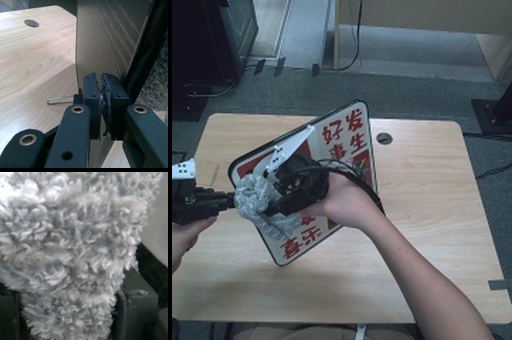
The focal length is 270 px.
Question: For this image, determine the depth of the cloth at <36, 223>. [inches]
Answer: 2.4 inches

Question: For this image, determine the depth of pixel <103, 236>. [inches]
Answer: 2.7 inches

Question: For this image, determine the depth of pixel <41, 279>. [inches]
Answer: 2.7 inches

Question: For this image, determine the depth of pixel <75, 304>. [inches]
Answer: 2.9 inches

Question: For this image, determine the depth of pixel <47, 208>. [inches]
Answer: 2.4 inches

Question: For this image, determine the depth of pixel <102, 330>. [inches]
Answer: 3.1 inches

